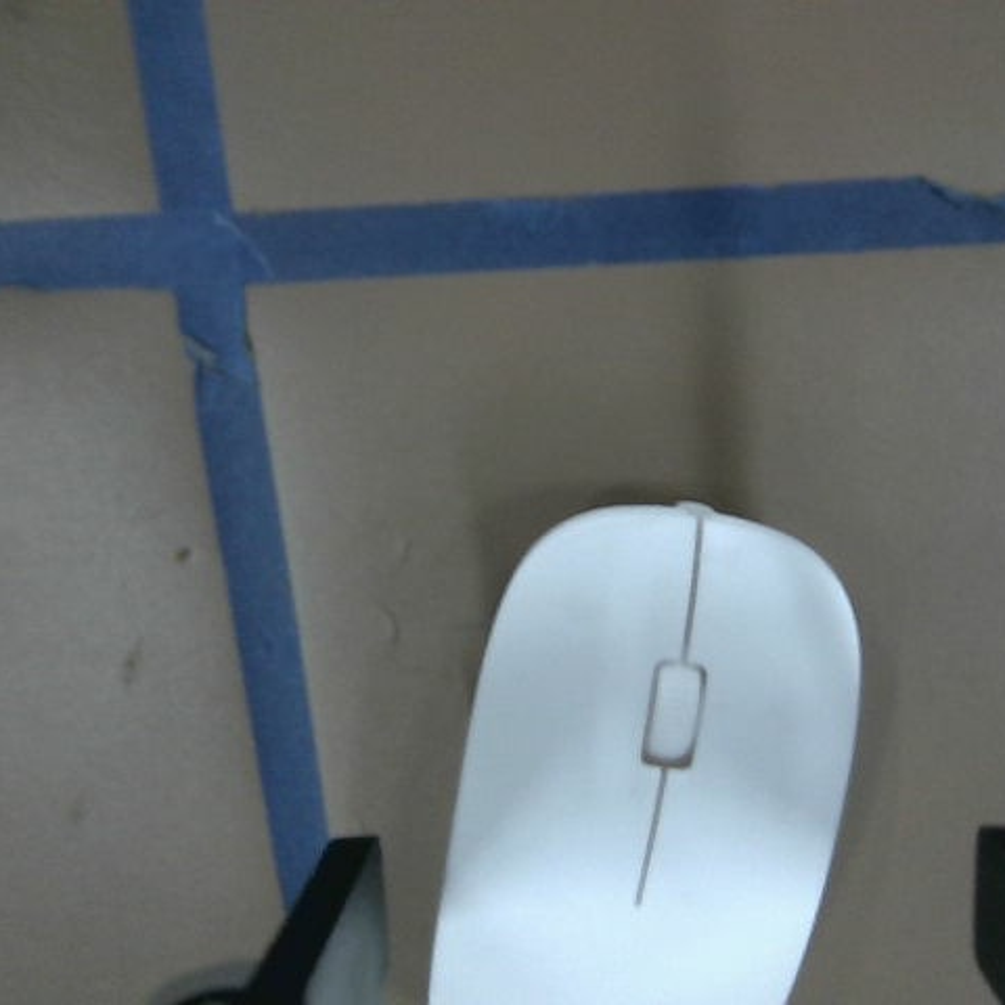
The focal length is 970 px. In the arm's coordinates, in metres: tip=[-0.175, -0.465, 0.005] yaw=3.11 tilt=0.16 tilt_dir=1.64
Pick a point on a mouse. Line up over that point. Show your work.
Mouse: pixel (650, 775)
Spot straight below the gripper: (675, 859)
Error right in the picture ≈ -0.004 m
Error up in the picture ≈ 0.022 m
Picture right, in the arm's axes = (cos(yaw), sin(yaw)) = (cos(3.11), sin(3.11)) = (-1.000, 0.032)
Picture up, in the arm's axes = (-sin(yaw), cos(yaw)) = (-0.032, -1.000)
Move = error right * picture right + error up * picture up = -0.004 * (-1.000, 0.032) + 0.022 * (-0.032, -1.000) = (0.003, -0.022) m
Target = tip + move = (-0.175, -0.465) + (0.003, -0.022) = (-0.172, -0.487) m
Length of the move = sqrt(0.003^2 + (-0.022)^2) = 0.022 m
Lined up before moving (within 0.02 m)? 0.022 >= 0.02, so no
